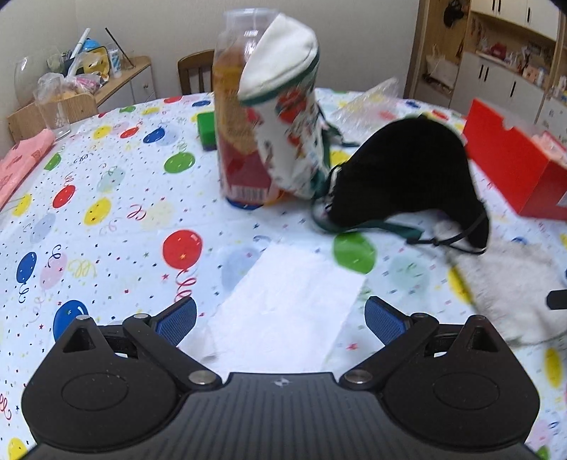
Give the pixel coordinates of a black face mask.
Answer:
(407,173)

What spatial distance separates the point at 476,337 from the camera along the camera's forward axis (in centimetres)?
7.0

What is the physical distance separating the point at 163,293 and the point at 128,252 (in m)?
0.064

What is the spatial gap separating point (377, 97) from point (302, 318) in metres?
0.398

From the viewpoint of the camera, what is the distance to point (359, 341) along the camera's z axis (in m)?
0.171

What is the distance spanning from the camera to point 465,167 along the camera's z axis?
7.15 inches

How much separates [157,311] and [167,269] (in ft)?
0.134

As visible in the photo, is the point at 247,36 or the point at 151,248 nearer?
the point at 247,36

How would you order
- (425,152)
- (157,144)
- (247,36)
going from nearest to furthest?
(247,36) < (425,152) < (157,144)

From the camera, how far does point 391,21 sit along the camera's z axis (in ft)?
2.933

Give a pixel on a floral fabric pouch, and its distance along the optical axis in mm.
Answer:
(287, 113), 170 mm

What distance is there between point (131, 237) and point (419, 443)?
10.55 inches

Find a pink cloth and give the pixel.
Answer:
(17,163)

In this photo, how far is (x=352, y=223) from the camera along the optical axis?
238mm

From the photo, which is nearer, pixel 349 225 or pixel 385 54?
pixel 349 225

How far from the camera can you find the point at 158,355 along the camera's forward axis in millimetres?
65

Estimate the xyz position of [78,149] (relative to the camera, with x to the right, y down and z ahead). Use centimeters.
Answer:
(-37.8, -16.1, 37.1)

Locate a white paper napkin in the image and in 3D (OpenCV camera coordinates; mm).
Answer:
[283, 308], at (2, 53, 189)

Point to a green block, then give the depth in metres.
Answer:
(206, 130), 0.326 metres

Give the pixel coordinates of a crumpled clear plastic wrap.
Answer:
[368, 105]

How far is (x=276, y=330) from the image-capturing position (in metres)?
0.176

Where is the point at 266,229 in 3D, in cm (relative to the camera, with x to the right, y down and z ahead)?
(-1.4, -0.6, 24.5)

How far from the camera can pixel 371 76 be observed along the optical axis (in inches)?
44.40
